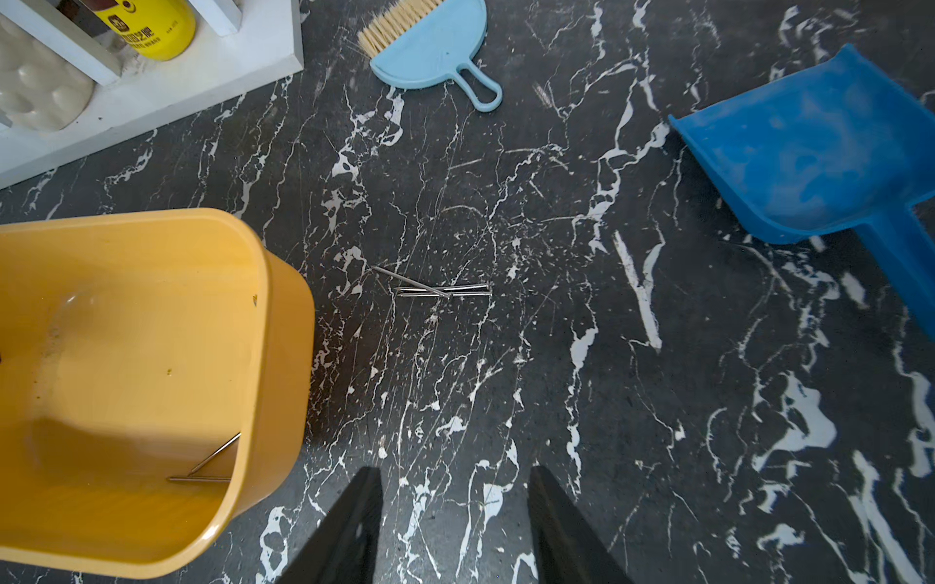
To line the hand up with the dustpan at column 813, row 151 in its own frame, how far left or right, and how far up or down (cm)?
23.7 right, 7.1 up
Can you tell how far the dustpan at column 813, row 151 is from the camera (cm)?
21.8
